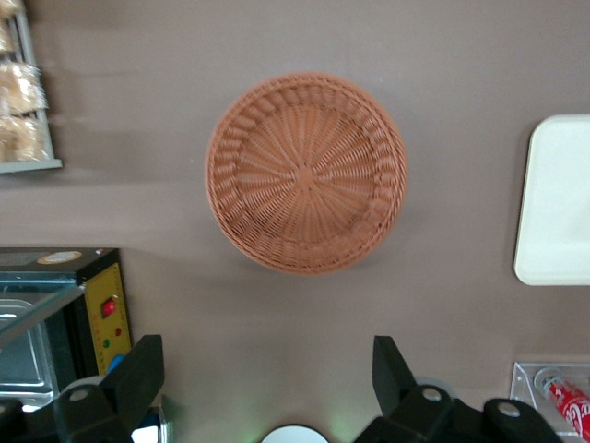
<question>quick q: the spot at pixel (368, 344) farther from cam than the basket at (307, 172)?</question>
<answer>yes</answer>
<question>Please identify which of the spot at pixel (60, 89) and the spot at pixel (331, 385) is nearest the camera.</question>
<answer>spot at pixel (60, 89)</answer>
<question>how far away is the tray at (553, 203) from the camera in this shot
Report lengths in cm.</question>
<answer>55.9</answer>
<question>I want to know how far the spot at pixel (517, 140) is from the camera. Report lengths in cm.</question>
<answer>54.1</answer>
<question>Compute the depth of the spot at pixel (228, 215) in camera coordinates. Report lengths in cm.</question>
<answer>55.4</answer>
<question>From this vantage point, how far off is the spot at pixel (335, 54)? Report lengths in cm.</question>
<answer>52.8</answer>
